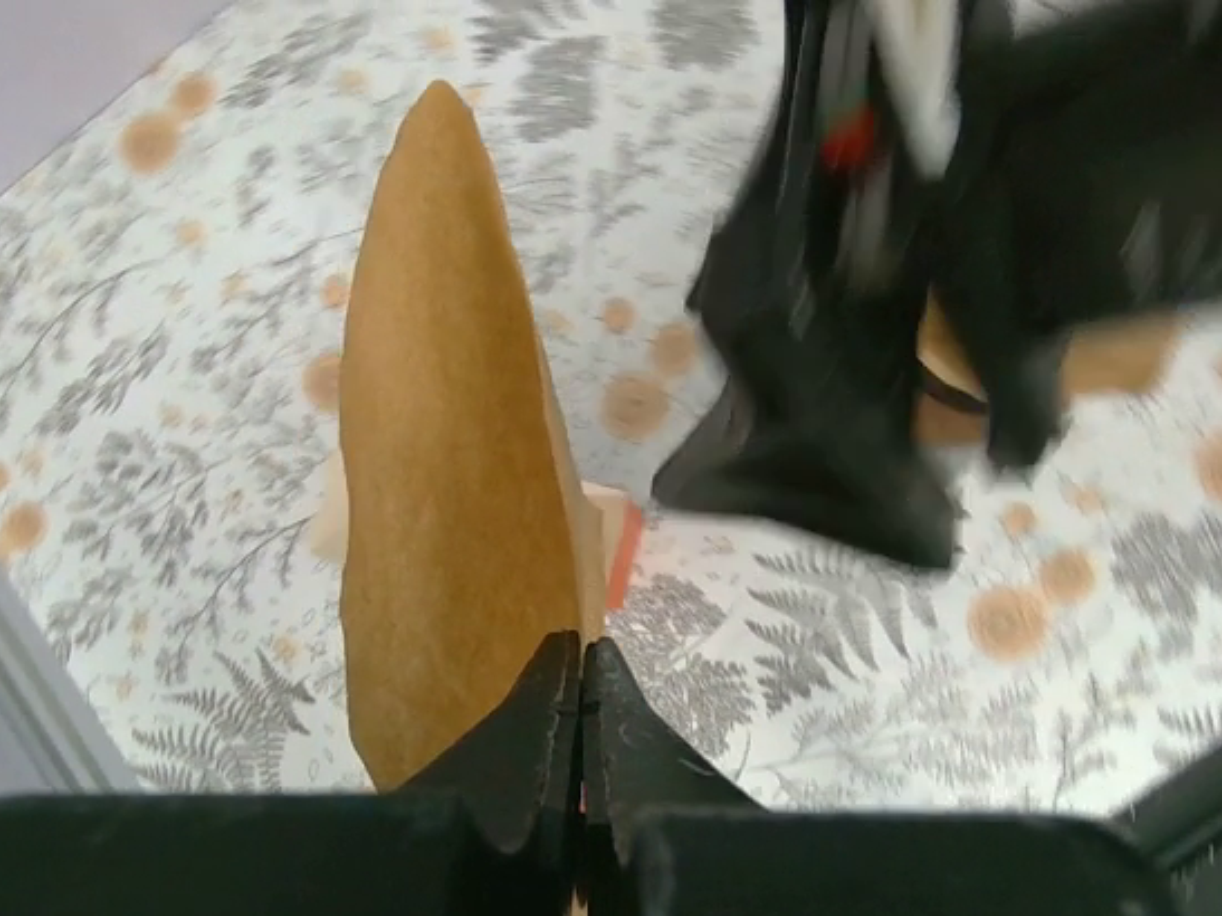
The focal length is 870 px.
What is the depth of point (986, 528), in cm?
47.8
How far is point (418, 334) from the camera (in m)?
0.140
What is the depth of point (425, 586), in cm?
14.7
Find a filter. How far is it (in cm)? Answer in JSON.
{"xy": [441, 447], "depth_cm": 14.3}
